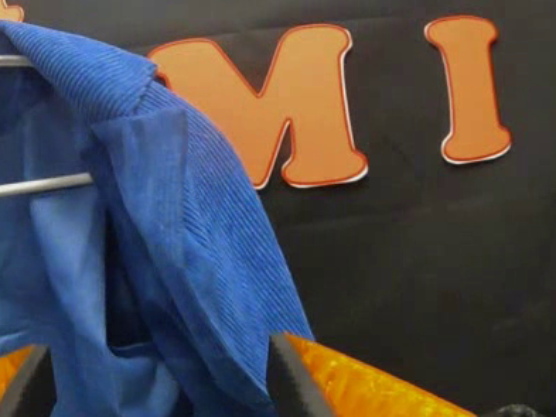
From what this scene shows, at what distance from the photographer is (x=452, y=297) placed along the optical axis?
934mm

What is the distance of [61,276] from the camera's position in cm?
28.3

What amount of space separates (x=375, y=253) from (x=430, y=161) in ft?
0.744

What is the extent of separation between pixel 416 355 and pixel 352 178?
1.596 ft

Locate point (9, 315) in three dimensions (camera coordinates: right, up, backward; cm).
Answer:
(-20.8, -10.6, -31.1)

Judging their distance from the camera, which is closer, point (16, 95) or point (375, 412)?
point (375, 412)

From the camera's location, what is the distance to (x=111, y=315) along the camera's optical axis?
316mm

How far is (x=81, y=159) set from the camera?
0.286 meters

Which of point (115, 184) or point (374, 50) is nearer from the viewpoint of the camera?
point (115, 184)

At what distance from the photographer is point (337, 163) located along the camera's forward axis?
0.841m

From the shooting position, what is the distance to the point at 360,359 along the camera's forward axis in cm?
94.8

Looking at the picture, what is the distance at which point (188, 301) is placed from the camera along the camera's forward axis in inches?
9.71

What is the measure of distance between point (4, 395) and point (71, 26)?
32.50 inches

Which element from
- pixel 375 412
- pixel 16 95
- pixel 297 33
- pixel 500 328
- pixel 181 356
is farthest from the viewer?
pixel 500 328

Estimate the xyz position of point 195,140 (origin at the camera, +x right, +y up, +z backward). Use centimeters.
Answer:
(-5.2, 4.9, -28.5)

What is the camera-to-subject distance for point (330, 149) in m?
0.834

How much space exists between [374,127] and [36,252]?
0.682 m

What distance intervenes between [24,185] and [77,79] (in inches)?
3.78

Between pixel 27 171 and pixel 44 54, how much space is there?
9.7 centimetres

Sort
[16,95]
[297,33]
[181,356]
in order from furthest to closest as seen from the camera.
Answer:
[297,33] > [181,356] > [16,95]

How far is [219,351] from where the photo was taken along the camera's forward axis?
0.265m

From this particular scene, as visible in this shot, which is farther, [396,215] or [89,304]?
[396,215]

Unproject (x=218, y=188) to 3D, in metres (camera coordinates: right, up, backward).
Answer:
(-0.039, 0.015, -0.300)
